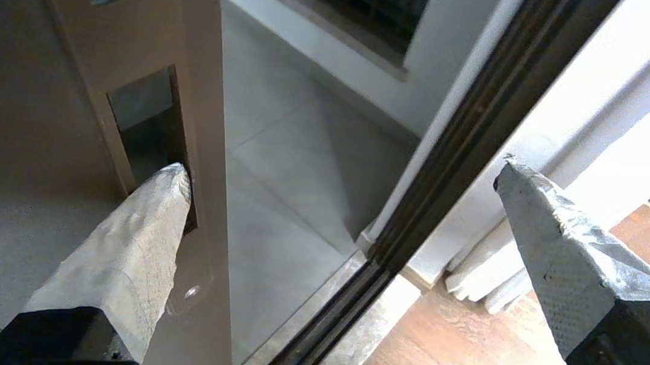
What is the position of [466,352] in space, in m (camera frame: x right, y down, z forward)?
(0.410, 0.495, 1.141)

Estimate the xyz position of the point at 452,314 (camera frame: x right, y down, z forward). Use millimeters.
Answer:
(385, 403, 1196)

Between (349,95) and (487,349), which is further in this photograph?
(349,95)

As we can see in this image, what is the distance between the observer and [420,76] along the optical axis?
55.54 inches

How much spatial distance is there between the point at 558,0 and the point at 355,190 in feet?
3.008

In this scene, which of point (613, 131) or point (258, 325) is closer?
point (613, 131)

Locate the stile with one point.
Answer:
[206, 123]

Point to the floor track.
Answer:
[315,330]

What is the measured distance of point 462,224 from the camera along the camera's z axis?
0.975m

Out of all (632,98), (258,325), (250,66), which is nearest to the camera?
(632,98)

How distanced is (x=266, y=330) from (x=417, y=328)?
44.1 cm

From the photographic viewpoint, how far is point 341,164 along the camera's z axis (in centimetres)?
147.3

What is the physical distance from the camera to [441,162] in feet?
2.840

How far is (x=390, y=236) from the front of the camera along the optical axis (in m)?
1.154

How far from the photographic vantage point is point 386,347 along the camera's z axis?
3.616ft

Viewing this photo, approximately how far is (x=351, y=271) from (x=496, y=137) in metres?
0.655

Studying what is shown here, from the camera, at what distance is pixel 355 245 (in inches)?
51.47

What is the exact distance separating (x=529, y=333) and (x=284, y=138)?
103.7 cm

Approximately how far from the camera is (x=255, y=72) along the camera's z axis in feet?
5.330
